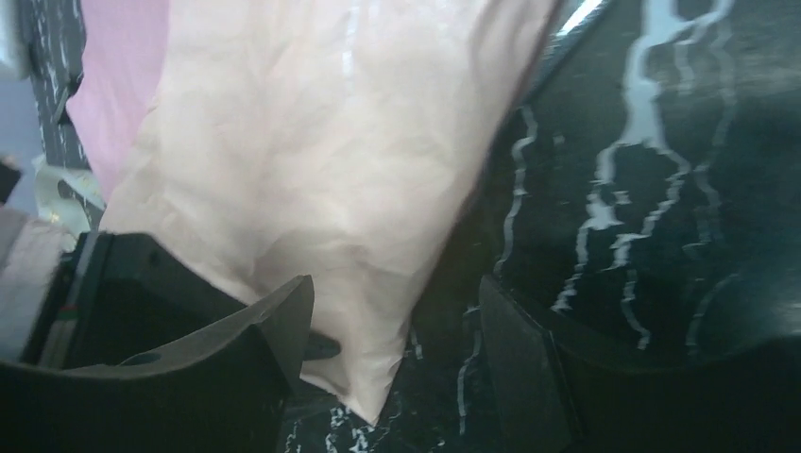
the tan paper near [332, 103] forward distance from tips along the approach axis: 0.078 metres
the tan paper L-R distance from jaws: left by 0.028 metres
